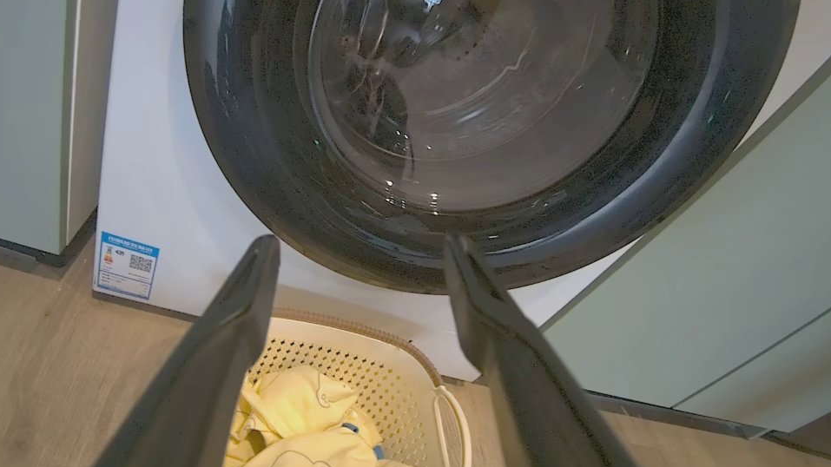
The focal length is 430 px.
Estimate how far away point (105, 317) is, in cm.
57.0
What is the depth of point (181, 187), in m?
0.46
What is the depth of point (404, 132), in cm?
45.0
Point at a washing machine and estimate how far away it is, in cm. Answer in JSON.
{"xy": [482, 60], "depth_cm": 40.5}
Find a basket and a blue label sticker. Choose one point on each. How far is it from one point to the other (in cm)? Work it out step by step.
Basket: at (354, 352), depth: about 56.1 cm
Blue label sticker: at (127, 257), depth: about 52.0 cm
Difference across the image: about 30.6 cm
Depth difference = 56.1 - 52.0 = 4.1 cm
Distance = sqrt(difference across the image^2 + depth difference^2) = sqrt(30.6^2 + 4.1^2) = 30.9 cm
